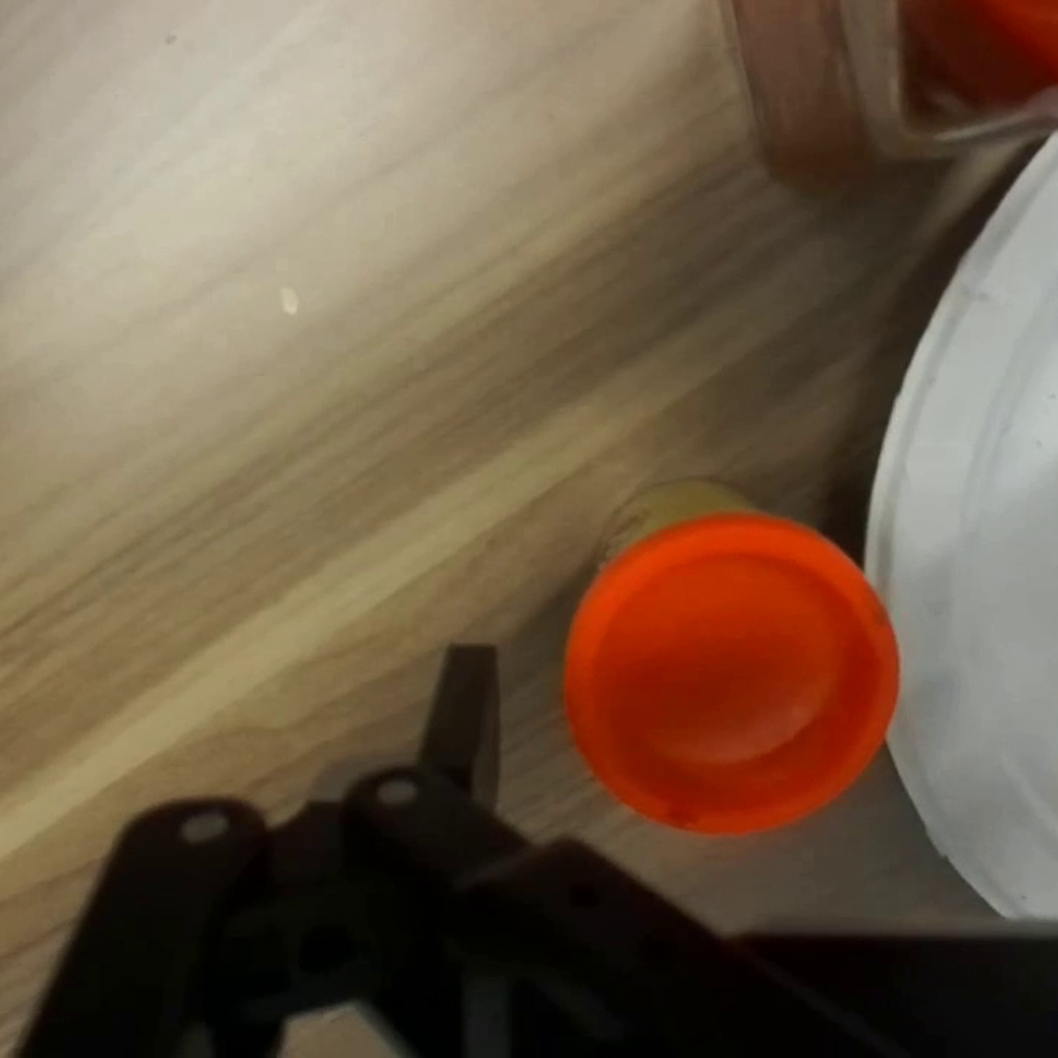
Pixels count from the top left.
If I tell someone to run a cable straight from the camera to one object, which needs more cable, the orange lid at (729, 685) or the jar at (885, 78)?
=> the orange lid
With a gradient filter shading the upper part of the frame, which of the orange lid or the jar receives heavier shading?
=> the jar
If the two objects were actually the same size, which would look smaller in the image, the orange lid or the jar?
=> the orange lid
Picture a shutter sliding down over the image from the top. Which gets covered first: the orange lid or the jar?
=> the jar
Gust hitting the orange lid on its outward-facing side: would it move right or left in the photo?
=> left
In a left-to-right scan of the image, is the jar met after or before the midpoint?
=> after
